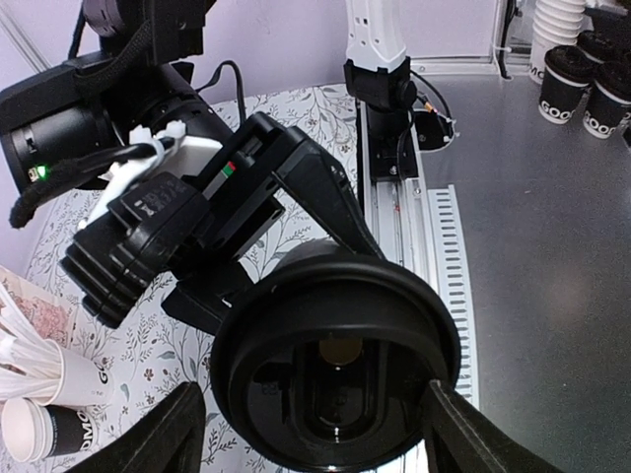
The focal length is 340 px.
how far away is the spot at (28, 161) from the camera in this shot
approximately 0.120 meters

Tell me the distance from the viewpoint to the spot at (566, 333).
approximately 0.309 meters

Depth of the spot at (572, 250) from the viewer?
approximately 0.354 meters

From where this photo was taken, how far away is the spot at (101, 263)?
approximately 0.071 meters

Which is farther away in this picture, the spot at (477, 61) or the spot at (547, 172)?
the spot at (477, 61)

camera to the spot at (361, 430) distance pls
approximately 0.096 meters

